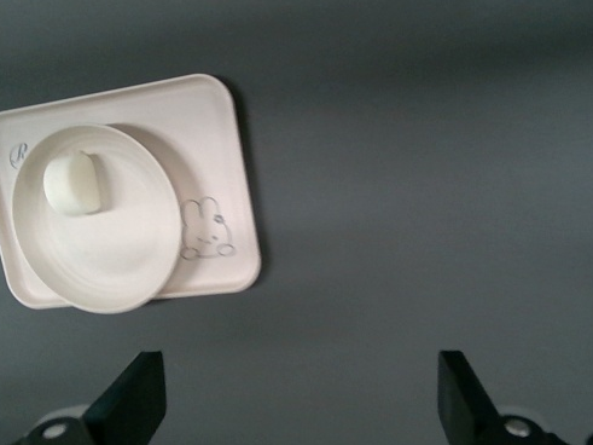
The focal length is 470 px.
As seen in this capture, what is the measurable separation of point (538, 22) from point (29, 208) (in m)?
0.541

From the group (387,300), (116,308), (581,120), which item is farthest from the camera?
(116,308)

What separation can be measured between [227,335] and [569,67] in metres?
0.421

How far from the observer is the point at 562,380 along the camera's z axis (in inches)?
17.19

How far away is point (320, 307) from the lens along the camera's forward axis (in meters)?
0.480

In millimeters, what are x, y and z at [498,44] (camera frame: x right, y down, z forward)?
(177, -156, 392)

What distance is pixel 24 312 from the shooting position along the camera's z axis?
56.9 centimetres

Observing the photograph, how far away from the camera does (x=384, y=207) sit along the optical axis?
0.444 m

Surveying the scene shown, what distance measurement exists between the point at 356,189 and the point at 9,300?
0.433 meters

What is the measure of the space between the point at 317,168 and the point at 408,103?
0.347 ft

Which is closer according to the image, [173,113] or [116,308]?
[173,113]

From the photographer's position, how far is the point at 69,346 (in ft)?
1.851

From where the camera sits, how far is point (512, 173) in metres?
0.410

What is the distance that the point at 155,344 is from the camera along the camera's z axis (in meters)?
0.536

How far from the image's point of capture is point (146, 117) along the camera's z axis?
48.2 cm

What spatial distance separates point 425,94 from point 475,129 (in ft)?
0.180

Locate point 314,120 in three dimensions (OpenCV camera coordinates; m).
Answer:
(0.018, -0.098, 0.444)

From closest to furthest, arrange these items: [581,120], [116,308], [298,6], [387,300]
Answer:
[581,120], [298,6], [387,300], [116,308]

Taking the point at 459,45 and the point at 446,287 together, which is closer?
the point at 459,45

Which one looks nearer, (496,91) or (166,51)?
(496,91)

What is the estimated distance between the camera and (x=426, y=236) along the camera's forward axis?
44.0 centimetres

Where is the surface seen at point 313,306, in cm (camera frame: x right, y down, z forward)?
(1.8, 8.5, 48.2)

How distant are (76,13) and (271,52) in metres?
0.210
